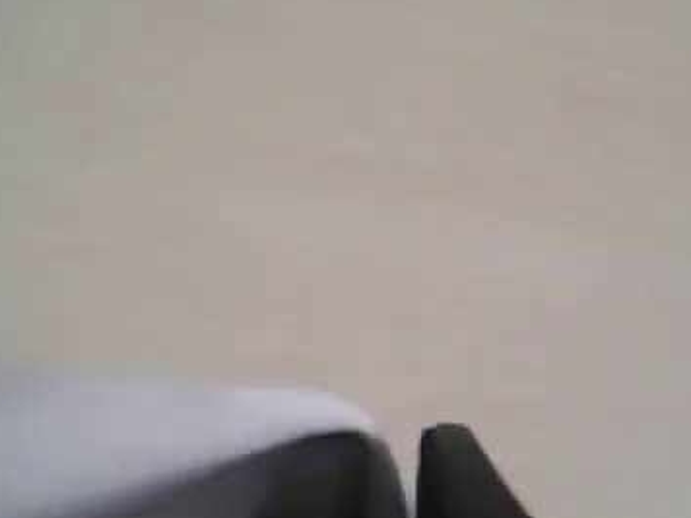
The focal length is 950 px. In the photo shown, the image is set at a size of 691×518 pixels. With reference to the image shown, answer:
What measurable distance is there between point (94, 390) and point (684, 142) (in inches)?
6.24

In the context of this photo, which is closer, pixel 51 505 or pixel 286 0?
pixel 51 505

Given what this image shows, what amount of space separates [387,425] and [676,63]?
0.456 ft

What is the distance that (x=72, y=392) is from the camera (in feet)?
0.510

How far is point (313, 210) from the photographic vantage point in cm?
19.0

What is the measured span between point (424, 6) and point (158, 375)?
0.112m

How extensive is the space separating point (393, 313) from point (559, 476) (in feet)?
0.146

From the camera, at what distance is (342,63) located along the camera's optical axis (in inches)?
8.22

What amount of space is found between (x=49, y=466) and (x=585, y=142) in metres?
0.140

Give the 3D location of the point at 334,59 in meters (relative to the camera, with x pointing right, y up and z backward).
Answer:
(-0.002, 0.044, -0.209)

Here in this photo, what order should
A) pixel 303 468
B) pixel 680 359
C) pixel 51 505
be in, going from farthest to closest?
pixel 680 359, pixel 51 505, pixel 303 468

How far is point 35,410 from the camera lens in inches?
6.00

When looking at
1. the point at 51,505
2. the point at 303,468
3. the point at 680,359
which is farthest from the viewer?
the point at 680,359

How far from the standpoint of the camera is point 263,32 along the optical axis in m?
0.205

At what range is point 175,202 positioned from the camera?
17.9 cm

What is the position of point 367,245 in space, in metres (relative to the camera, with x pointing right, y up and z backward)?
(0.004, 0.003, -0.191)

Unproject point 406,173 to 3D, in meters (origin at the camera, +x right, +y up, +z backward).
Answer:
(0.013, 0.018, -0.202)

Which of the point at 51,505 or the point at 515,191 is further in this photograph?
the point at 515,191

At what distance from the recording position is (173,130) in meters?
0.186

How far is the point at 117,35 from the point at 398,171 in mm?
63

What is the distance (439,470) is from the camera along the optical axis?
0.337 ft

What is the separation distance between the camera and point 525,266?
0.202 m
